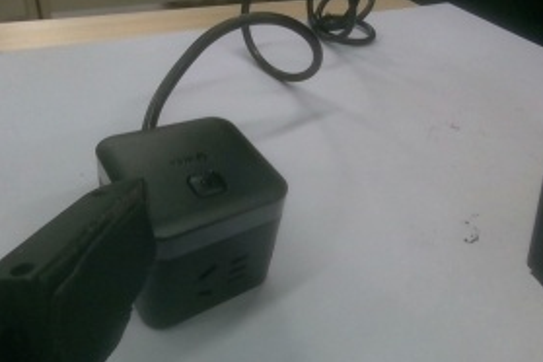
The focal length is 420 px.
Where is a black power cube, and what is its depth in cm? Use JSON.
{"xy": [218, 189], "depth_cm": 15.4}
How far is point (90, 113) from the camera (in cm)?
27.0
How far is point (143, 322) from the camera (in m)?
0.172
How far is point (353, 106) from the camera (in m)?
0.345
